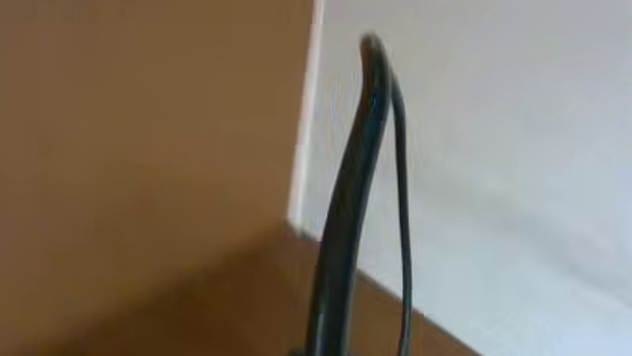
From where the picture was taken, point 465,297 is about 43.3 centimetres away.
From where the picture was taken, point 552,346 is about 38.7 centimetres away.
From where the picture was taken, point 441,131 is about 40.9 centimetres away.
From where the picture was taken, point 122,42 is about 34.1 centimetres away.
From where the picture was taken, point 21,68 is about 29.8 centimetres away.
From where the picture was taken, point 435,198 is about 43.0 centimetres away.
